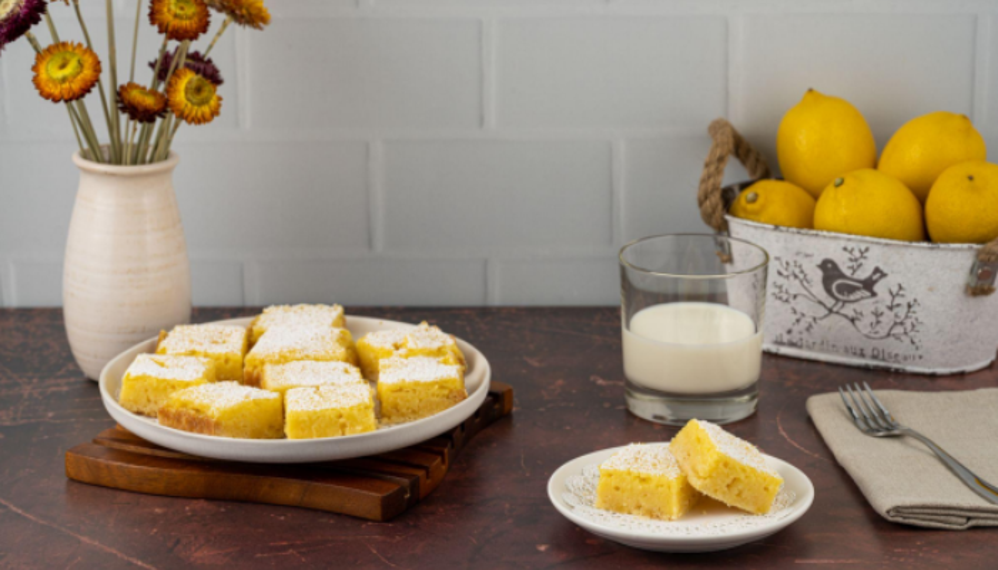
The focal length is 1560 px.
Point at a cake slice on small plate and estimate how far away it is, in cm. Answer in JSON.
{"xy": [726, 468], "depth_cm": 81.5}
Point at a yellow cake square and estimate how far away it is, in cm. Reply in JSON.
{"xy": [225, 411], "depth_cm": 86.8}
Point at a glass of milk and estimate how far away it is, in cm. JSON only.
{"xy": [692, 327], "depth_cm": 95.3}
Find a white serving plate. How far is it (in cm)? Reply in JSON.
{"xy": [300, 445], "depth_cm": 85.1}
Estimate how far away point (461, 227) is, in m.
1.220
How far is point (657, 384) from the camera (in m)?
0.957
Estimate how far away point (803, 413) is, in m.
0.991
